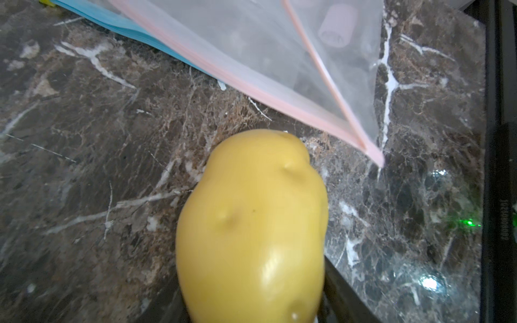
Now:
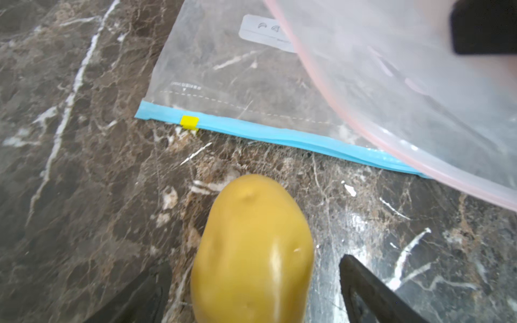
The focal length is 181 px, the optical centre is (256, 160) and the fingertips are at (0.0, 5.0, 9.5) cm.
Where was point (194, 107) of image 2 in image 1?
out of view
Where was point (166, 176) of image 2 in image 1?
[33, 31]
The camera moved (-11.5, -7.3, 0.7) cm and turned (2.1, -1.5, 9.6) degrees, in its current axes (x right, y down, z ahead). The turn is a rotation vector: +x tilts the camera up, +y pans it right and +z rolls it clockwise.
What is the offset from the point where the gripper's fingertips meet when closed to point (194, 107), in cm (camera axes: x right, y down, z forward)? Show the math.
Match in image 1: out of view, so can't triangulate
Depth ≈ 16.4 cm
Right of the camera ≈ -5.6 cm
Down from the camera ≈ -4.5 cm
Offset = (right, down, depth) - fingertips = (-5.6, -4.5, 16.4) - (0.0, 5.0, 9.5) = (-5.6, -9.5, 6.9) cm
If I closed now, would that point be between the fingertips? no
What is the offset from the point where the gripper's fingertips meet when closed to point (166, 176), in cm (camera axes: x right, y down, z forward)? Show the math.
Match in image 1: (33, 31)
Lens distortion: small
Corrected for the turn = (33, 31) rotated by (-2.1, 1.5, -9.6) degrees = (32, 81)
Shift in x = 32 - 166 = -134 px
Pixels from centre = 32 - 256 = -224 px
Depth = (focal length · move right - pixels from centre · move ahead) / shift = (181 · (-11.5) - (-224) · 0.7) / (-134) = (-2081.5 - (-156.8)) / (-134) = -1924.7 / (-134) = 14.4 cm
Right of the camera ≈ -7.1 cm
Down from the camera ≈ 1.1 cm
Offset = (right, down, depth) - fingertips = (-7.1, 1.1, 14.4) - (0.0, 5.0, 9.5) = (-7.1, -3.9, 4.9) cm
If I closed now, would that point be between the fingertips? no
